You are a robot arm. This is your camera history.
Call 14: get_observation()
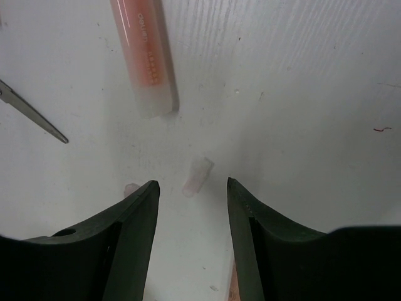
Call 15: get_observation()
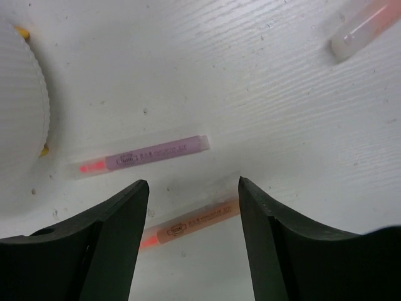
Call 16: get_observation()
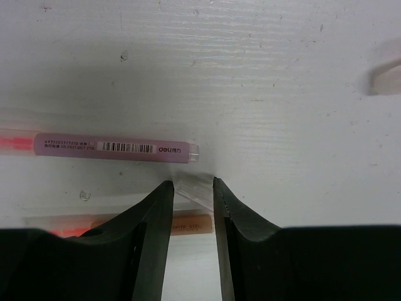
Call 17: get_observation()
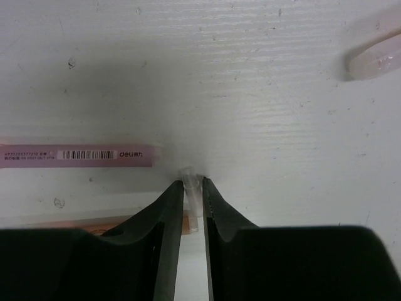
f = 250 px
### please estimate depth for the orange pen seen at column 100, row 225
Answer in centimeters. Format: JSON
{"estimate_cm": 15.5}

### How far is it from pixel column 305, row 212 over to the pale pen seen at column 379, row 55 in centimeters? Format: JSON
{"estimate_cm": 10.9}

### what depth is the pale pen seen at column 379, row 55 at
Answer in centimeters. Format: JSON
{"estimate_cm": 10.5}

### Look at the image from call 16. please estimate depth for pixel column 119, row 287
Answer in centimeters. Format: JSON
{"estimate_cm": 6.1}

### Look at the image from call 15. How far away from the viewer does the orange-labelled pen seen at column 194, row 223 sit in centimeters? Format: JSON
{"estimate_cm": 20.0}

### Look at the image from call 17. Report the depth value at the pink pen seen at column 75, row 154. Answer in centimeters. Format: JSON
{"estimate_cm": 12.2}

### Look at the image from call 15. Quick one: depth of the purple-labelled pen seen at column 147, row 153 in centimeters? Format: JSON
{"estimate_cm": 19.2}

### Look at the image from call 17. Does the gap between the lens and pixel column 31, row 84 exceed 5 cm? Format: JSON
{"estimate": true}

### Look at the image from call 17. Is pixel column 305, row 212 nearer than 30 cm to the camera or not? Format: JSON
{"estimate": true}

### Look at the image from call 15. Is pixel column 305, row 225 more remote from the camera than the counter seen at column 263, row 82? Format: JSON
{"estimate": false}

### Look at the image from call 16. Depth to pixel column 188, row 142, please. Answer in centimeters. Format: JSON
{"estimate_cm": 13.8}

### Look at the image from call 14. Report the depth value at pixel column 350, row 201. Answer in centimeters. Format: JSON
{"estimate_cm": 14.7}

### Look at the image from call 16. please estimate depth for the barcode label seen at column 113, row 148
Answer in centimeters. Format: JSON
{"estimate_cm": 12.4}

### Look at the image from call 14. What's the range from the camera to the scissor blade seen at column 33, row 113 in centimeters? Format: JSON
{"estimate_cm": 20.9}

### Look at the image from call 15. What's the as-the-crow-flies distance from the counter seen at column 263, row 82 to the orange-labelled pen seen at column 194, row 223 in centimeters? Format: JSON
{"estimate_cm": 12.0}

